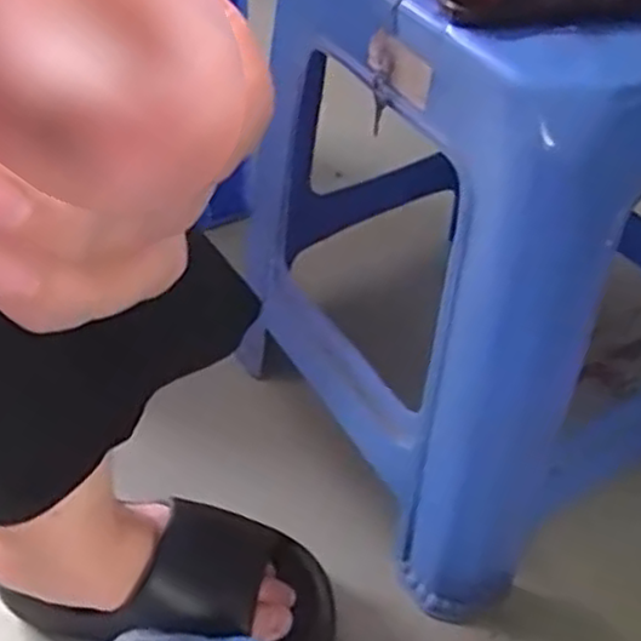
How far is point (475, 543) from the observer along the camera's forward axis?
611 mm

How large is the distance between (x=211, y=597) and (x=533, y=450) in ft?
0.805

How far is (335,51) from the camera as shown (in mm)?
506

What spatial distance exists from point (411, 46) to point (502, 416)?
26.1cm

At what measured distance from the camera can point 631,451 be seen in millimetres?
576

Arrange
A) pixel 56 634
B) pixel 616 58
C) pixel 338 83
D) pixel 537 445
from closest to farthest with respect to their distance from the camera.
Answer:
pixel 616 58 < pixel 537 445 < pixel 56 634 < pixel 338 83

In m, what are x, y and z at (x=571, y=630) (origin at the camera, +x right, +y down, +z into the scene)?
(0.198, 0.243, 0.633)

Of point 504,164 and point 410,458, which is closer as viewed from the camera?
point 504,164

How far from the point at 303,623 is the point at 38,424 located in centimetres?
24.7

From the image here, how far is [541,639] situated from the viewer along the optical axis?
628mm

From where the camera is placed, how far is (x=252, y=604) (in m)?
0.579

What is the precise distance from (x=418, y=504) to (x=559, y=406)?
14.0 centimetres

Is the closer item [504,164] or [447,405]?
[504,164]

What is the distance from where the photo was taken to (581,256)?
0.450m

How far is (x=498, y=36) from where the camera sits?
1.328 feet

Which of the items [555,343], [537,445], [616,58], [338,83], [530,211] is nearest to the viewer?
[616,58]

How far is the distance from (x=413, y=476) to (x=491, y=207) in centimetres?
22.9

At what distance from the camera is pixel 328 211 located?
757 millimetres

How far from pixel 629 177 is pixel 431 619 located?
1.287ft

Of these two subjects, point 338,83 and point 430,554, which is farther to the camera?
point 338,83

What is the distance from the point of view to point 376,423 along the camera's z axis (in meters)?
0.600

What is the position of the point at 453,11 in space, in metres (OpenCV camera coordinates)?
(0.070, -0.163, 0.410)

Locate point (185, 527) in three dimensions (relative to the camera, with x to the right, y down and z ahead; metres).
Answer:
(-0.098, 0.151, 0.606)
